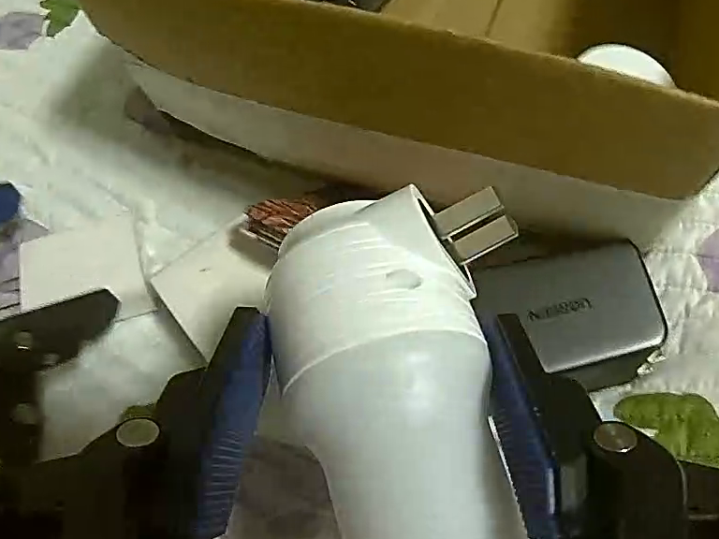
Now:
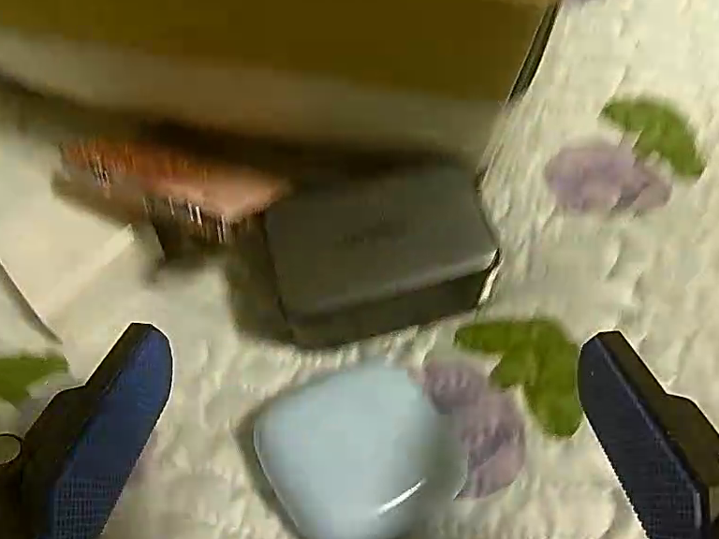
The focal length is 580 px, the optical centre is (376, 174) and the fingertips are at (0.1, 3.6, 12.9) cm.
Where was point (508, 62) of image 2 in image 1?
[697, 168]
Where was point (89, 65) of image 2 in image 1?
[266, 122]
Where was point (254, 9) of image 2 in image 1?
[447, 94]
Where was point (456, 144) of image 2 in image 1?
[631, 230]
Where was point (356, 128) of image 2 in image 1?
[537, 207]
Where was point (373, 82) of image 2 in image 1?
[559, 169]
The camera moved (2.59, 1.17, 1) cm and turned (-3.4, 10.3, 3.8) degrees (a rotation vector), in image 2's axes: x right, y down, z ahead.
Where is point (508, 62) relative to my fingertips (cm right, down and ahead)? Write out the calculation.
Match in image 1: (697, 168)
Lens distortion: too large to triangulate
Depth by eye: about 13.1 cm
Right of the camera = (x - centre x) * depth / focal length = (508 - 376) * 13.1 / 580 = 3.0 cm
Down from the camera = (y - centre y) * depth / focal length = (62 - 174) * 13.1 / 580 = -2.5 cm
Offset = (right, down, depth) - fingertips = (3.0, -2.5, 13.1) - (0.1, 3.6, 12.9) = (2.9, -6.1, 0.2) cm
Between the fingers? no
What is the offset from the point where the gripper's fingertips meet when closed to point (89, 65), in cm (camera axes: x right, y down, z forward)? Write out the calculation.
Match in image 1: (266, 122)
Lens distortion: too large to triangulate
Depth by eye: about 17.1 cm
Right of the camera: about -9.4 cm
Down from the camera: about -3.6 cm
Offset = (right, down, depth) - fingertips = (-9.4, -3.6, 17.1) - (0.1, 3.6, 12.9) = (-9.5, -7.2, 4.2) cm
Between the fingers? no
